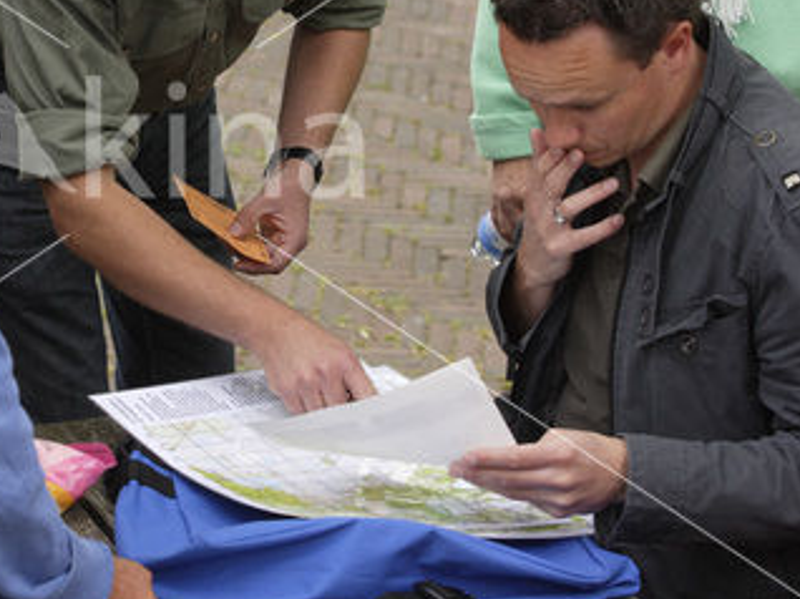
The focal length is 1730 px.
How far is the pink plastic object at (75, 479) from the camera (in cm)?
246.7
